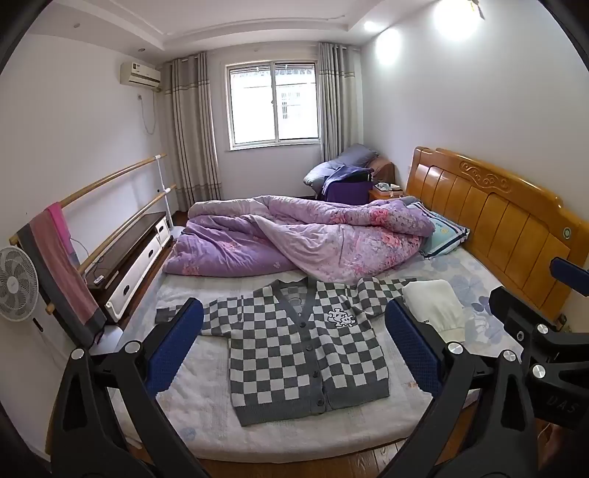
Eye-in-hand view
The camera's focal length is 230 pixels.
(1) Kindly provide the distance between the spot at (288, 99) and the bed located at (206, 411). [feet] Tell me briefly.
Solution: Estimated: 11.4 feet.
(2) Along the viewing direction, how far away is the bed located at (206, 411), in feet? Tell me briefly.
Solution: 1.7 feet, roughly.
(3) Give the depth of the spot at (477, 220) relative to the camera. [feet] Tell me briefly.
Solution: Roughly 3.6 feet.
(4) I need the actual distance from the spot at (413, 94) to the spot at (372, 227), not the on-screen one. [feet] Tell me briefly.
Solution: Around 5.1 feet, point to point.
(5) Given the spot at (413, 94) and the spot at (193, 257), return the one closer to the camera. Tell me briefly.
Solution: Pretty sure it's the spot at (193, 257).
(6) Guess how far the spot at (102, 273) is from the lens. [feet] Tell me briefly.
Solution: About 4.1 feet.
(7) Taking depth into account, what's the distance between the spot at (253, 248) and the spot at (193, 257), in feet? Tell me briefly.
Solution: It's about 1.1 feet.
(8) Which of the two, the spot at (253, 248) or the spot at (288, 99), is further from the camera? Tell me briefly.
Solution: The spot at (288, 99).
